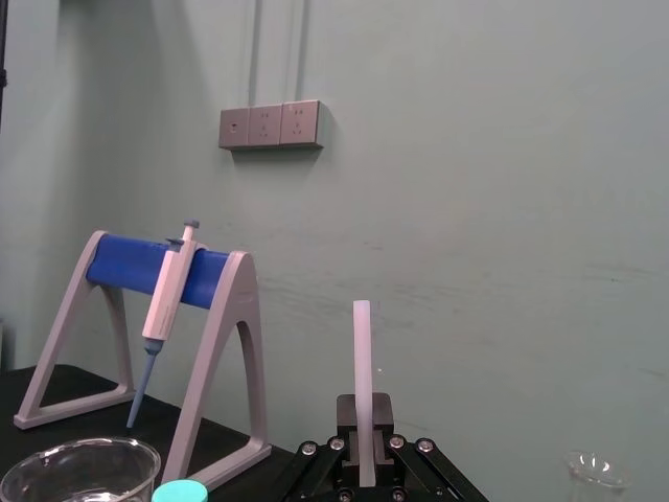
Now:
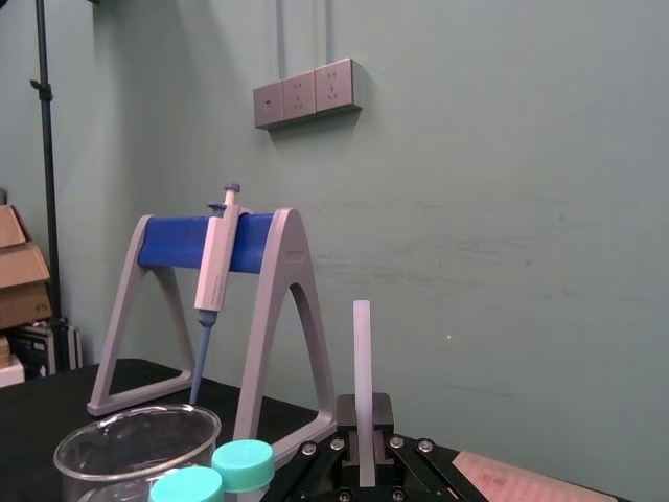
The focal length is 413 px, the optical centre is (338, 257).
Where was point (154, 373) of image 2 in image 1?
[88, 385]
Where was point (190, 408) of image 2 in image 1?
[135, 442]
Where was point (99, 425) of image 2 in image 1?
[43, 455]
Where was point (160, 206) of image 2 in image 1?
[110, 211]
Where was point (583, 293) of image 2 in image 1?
[498, 344]
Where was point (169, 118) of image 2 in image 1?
[131, 121]
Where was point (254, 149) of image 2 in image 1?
[215, 166]
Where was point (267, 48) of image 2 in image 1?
[238, 73]
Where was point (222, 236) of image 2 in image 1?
[176, 271]
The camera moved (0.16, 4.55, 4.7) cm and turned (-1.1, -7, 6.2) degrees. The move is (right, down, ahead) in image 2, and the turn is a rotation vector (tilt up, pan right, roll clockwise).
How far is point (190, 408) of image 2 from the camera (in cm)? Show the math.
In image 1: (135, 442)
Lens distortion: small
Without the rotation = (135, 442) rotated by (1.1, 7, -6.2) degrees = (215, 441)
Disparity in y = 441 - 408 = 33 px
Pixels from centre = 441 - 257 = 184 px
Depth = (focal length * move down - pixels from centre * move ahead) / disparity = (413 * 4.55 - 184 * 4.7) / 33 = (1879.15 - 864.8) / 33 = 1014.35 / 33 = 30.7 cm
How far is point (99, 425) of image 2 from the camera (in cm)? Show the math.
In image 1: (43, 455)
Lens distortion: small
Without the rotation = (43, 455) rotated by (1.1, 7, -6.2) degrees = (136, 457)
Disparity in x = 136 - 99 = 37 px
Pixels from centre = 136 - 338 = -202 px
Depth = (focal length * move right - pixels from centre * move ahead) / disparity = (413 * 0.16 - (-202) * 4.7) / 37 = (66.08 - (-949.4)) / 37 = 1015.48 / 37 = 27.4 cm
